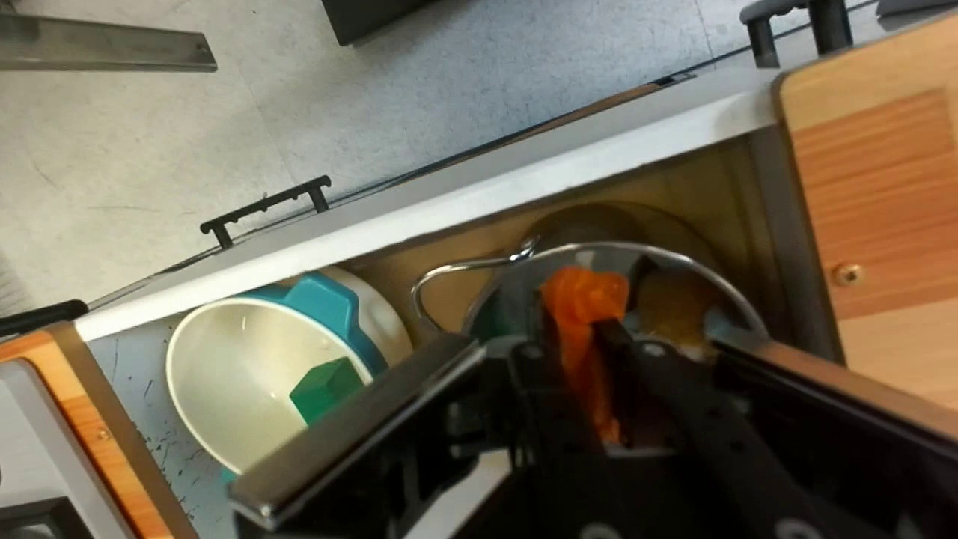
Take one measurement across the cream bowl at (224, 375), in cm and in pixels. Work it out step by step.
Physical span ≈ 12.9 cm
Edge pixels: (181, 418), (368, 285)
Span in the image = √((368 - 181)² + (418 - 285)²) = 229 px
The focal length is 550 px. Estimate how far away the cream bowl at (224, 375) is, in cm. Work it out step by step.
Distance from the camera = focal length × physical span / span in the image = 550 × 12.9 / 229 = 31.0 cm
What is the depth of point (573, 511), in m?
0.072
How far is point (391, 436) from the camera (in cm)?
10.0
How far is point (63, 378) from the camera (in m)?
0.280
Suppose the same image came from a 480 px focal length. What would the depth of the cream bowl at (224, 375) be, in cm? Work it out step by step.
Distance from the camera = focal length × physical span / span in the image = 480 × 12.9 / 229 = 27.0 cm
